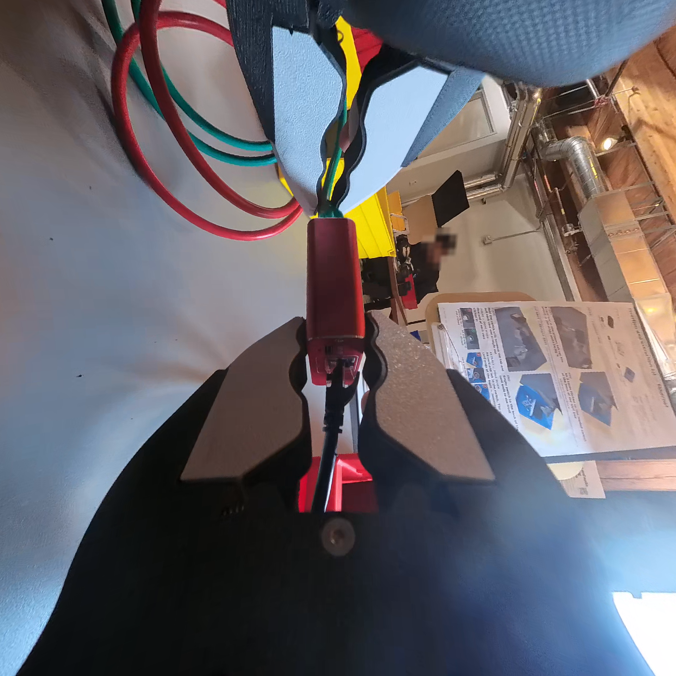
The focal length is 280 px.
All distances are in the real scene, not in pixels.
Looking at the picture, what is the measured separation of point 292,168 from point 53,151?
97 millimetres

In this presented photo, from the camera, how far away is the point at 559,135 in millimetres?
4025

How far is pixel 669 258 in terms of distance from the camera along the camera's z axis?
3023 millimetres

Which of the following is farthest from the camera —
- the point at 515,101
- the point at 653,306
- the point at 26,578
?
the point at 515,101

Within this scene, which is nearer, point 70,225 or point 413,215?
point 70,225

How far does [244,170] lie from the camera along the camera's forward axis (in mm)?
258

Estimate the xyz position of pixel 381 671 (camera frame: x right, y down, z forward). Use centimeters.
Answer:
(0.6, 4.3, 3.7)

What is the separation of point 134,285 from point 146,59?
0.093 meters

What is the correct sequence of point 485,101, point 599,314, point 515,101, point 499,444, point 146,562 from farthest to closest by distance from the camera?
point 485,101 > point 515,101 > point 599,314 > point 499,444 > point 146,562

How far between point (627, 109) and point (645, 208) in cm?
99.3

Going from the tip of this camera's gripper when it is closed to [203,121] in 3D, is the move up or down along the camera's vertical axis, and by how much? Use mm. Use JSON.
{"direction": "up", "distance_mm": 136}

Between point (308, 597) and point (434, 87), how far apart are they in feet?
0.519

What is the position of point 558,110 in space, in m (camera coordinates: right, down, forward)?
(2.948, -3.046, 3.796)

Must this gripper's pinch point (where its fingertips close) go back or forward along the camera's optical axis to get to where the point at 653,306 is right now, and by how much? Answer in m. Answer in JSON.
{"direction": "forward", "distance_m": 2.338}

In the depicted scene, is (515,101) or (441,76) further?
(515,101)

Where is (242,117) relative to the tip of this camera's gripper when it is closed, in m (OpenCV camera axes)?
(-0.091, -0.203, 0.127)

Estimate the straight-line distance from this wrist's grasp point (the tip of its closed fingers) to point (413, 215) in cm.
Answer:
231.2

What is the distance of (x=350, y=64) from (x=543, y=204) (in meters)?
4.915

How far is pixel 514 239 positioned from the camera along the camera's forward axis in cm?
460.4

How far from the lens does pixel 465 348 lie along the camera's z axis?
52.1 centimetres

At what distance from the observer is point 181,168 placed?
183 mm

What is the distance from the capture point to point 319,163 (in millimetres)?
139

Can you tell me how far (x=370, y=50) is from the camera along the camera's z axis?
0.620 metres

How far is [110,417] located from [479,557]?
0.142m

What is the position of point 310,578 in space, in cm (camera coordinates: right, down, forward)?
(-0.4, 3.8, 4.5)

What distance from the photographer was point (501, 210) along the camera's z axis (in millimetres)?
4788

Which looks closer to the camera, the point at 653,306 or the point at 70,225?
the point at 70,225
